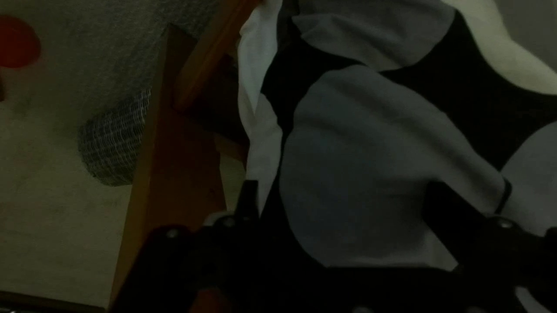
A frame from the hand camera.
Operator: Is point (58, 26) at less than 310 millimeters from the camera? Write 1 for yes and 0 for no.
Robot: 0
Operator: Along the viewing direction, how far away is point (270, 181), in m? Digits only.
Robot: 0.166
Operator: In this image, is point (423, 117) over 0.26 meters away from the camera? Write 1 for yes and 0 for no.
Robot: 0
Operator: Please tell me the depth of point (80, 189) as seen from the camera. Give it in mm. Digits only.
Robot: 996
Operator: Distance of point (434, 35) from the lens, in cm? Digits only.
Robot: 15.9
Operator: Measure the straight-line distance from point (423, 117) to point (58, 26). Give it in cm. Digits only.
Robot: 90.2
